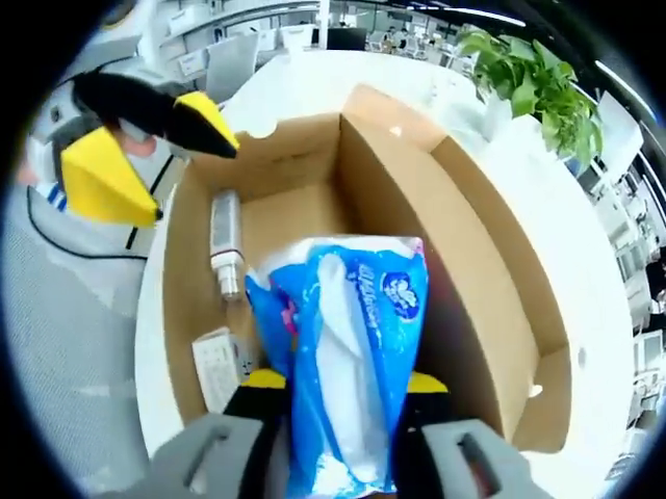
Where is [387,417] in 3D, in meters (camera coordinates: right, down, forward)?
(0.016, 0.052, 0.063)

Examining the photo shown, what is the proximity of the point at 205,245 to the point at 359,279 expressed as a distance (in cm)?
15.6

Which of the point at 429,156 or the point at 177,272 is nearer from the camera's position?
the point at 177,272

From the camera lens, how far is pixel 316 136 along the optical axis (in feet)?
0.61

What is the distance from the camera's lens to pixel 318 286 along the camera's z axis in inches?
3.07

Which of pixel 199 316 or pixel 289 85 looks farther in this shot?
pixel 289 85

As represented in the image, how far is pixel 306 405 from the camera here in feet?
0.20

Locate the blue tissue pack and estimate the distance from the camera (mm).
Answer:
(349,343), 69 mm

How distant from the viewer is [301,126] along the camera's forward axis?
0.555ft

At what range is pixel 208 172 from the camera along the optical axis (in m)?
0.17

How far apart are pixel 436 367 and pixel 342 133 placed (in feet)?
0.70

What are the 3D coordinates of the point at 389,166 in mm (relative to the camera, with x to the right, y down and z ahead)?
(33, -71, 142)

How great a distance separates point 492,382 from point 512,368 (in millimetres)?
38

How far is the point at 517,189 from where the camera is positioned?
290 mm

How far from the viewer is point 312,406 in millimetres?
61

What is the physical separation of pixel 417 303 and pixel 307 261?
0.05m

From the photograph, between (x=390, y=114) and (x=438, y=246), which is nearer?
(x=438, y=246)

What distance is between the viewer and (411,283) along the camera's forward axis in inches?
3.21

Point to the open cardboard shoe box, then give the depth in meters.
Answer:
[489, 260], 0.161 meters
